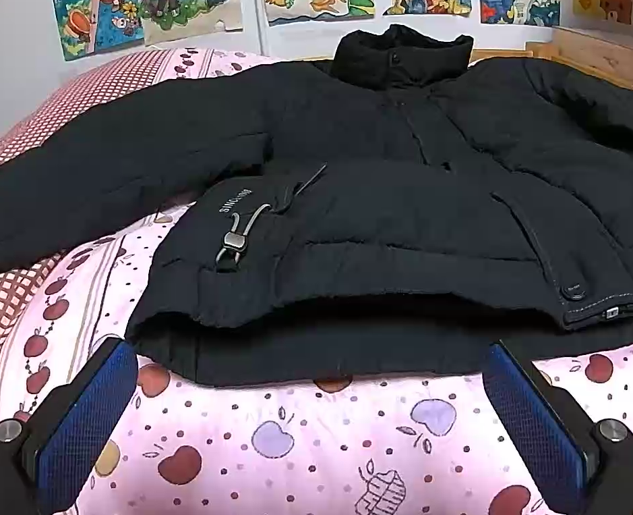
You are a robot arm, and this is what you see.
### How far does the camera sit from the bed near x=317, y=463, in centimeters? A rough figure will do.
16 centimeters

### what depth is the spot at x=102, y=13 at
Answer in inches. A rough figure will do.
32 inches

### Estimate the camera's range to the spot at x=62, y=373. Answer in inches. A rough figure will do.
8 inches

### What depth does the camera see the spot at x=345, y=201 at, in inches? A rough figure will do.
9 inches

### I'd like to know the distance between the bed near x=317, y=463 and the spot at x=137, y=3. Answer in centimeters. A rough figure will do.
106 centimeters

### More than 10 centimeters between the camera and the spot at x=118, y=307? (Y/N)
Y

